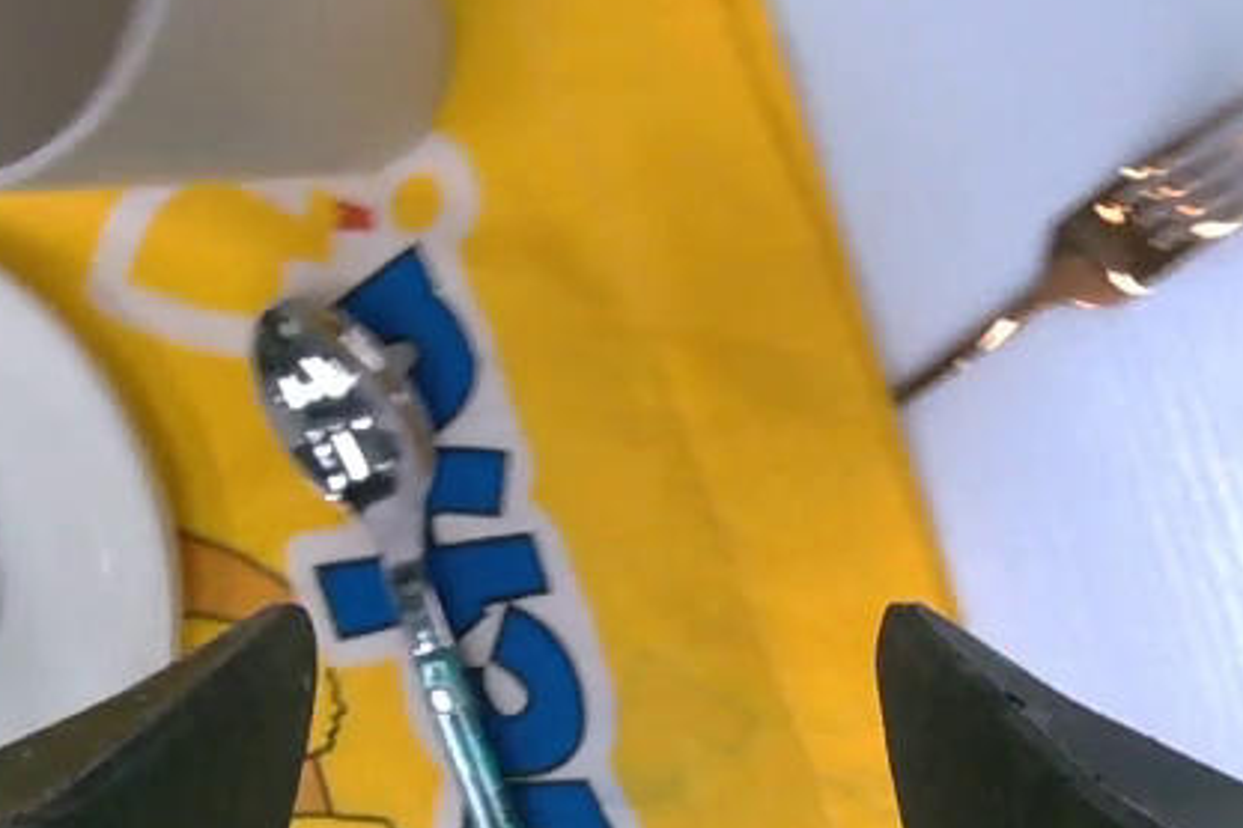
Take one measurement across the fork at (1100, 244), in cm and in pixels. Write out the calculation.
True size ≈ 2.3 cm
Opposite edges: (1077, 210), (1136, 295)
Size in the image = √((1136 − 1077)² + (295 − 210)²) = 103 px
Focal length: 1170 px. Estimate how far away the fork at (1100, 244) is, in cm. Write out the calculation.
Distance = focal length × true size / size in the image = 1170 × 2.3 / 103 = 26.1 cm
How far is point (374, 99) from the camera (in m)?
0.260
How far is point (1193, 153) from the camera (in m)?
0.248
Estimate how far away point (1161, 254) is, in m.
0.252
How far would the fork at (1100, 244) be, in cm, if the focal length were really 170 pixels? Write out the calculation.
Distance = focal length × true size / size in the image = 170 × 2.3 / 103 = 3.8 cm
